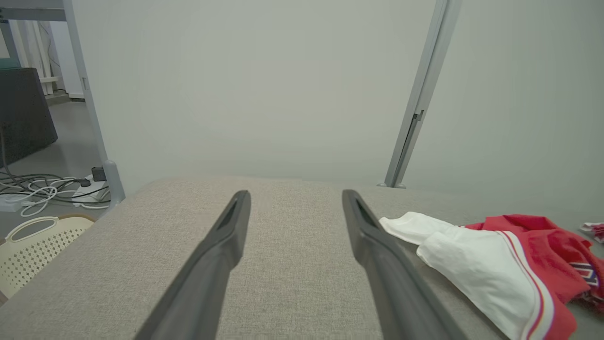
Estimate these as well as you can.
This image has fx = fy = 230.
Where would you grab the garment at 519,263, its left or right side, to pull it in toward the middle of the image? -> left
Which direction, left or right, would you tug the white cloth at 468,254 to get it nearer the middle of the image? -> left
